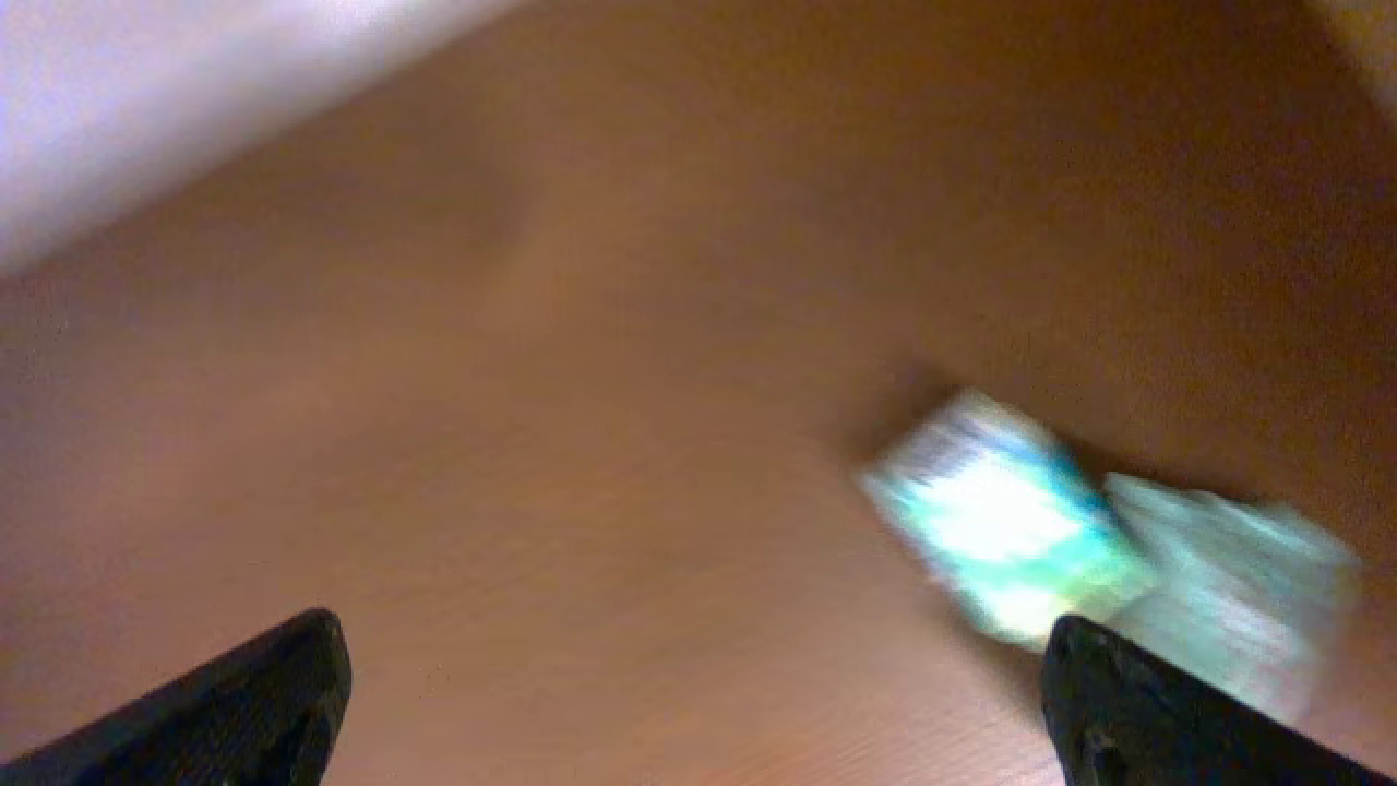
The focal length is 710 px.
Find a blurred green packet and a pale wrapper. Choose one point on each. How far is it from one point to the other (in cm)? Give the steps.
Blurred green packet: at (1007, 514), depth ≈ 28.7 cm
Pale wrapper: at (1245, 573), depth ≈ 27.2 cm
Offset across the image ≈ 8.9 cm
Depth offset = 28.7 − 27.2 = 1.5 cm
Distance = √(offset across the image² + depth offset²) = √(8.9² + 1.5²) = 9.0 cm
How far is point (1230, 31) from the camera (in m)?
0.307
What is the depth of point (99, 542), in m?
0.320
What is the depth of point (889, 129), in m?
0.314
